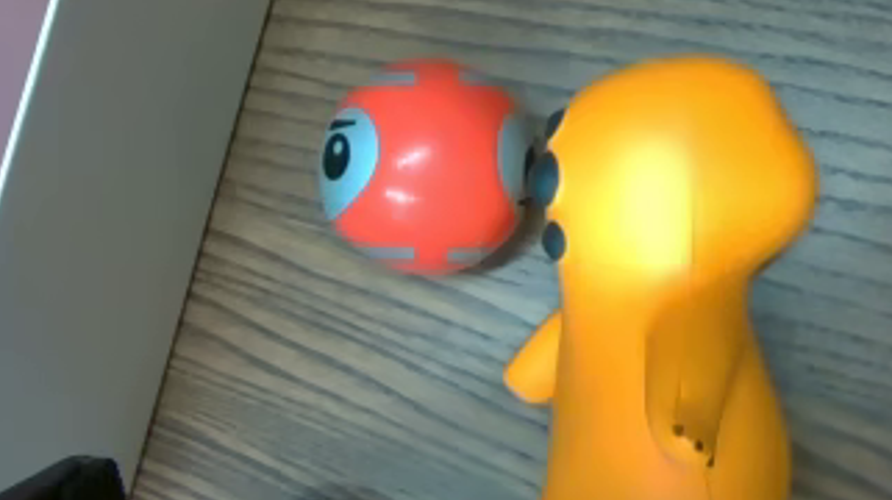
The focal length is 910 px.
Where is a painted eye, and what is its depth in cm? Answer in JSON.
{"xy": [354, 143], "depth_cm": 22.8}
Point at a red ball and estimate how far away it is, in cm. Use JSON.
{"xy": [426, 140], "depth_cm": 22.6}
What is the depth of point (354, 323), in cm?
28.0
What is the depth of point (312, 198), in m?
0.29
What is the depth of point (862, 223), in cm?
25.8
